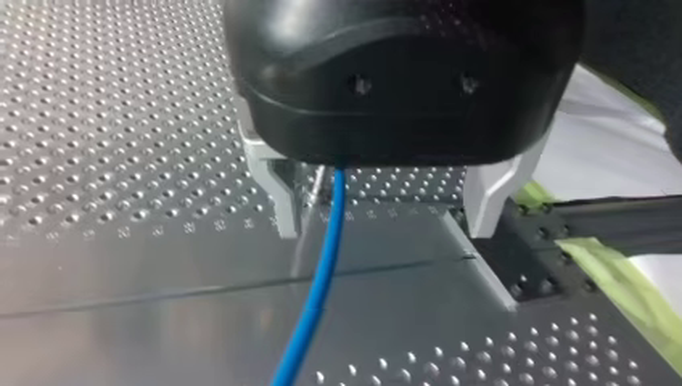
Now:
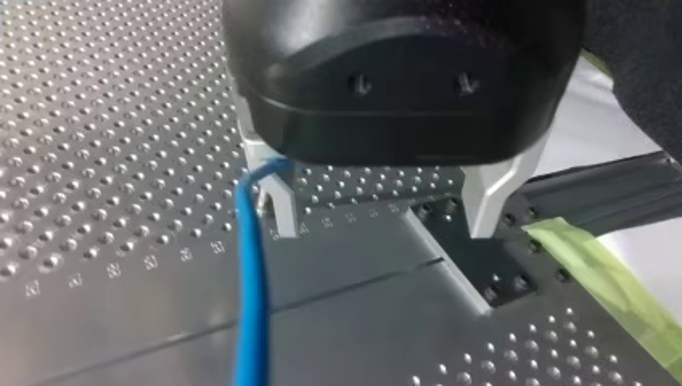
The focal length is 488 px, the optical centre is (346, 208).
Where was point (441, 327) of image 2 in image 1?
[466, 312]
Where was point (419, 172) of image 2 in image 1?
[459, 183]
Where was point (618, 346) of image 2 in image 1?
[639, 355]
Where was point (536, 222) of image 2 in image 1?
[569, 239]
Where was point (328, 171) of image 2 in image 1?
[376, 173]
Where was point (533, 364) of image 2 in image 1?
[551, 356]
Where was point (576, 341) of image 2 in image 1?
[597, 344]
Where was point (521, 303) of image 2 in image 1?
[546, 303]
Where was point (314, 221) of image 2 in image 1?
[359, 211]
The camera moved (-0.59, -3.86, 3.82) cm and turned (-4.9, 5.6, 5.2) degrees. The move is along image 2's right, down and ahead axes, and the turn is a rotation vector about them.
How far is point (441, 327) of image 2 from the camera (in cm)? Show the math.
Match in image 1: (466, 312)
Lens distortion: small
Without the rotation = (466, 312) rotated by (4.9, -5.6, -5.2) degrees = (422, 259)
Disparity in y = 259 − 327 = -68 px
Pixels from centre = 259 − 208 = 51 px
Depth = (focal length × move down − pixels from centre × move ahead) ÷ disparity = (488 × (-3.86) − 51 × 3.82) ÷ (-68) = (-1883.68 − 194.82) ÷ (-68) = -2078.5 ÷ (-68) = 30.6 cm
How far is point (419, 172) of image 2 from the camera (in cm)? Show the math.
Match in image 1: (459, 183)
Lens distortion: small
Without the rotation = (459, 183) rotated by (4.9, -5.6, -5.2) degrees = (406, 134)
Disparity in y = 134 − 172 = -38 px
Pixels from centre = 134 − 208 = -74 px
Depth = (focal length × move down − pixels from centre × move ahead) ÷ disparity = (488 × (-3.86) − (-74) × 3.82) ÷ (-38) = (-1883.68 − (-282.68)) ÷ (-38) = -1601 ÷ (-38) = 42.1 cm
